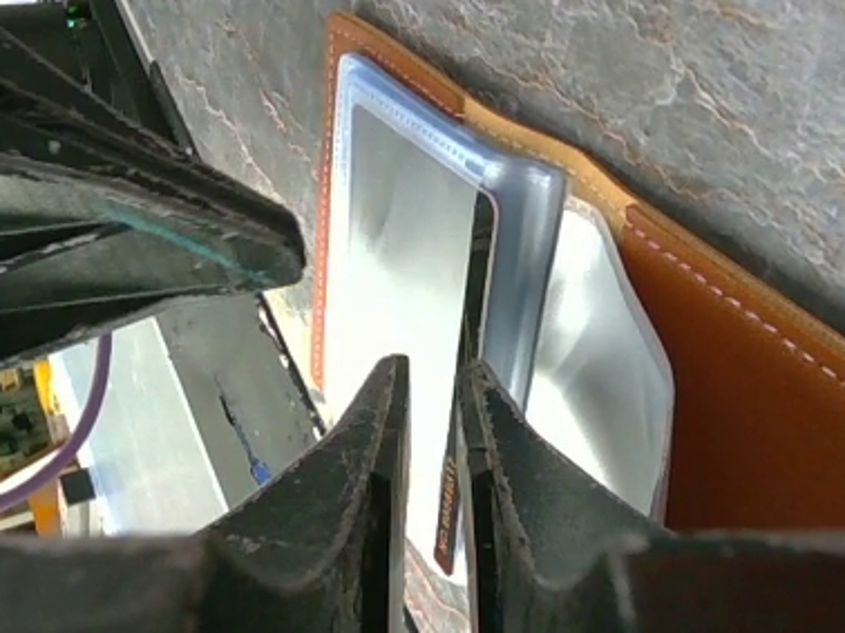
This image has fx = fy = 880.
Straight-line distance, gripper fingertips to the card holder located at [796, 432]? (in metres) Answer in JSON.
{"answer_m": 0.062}
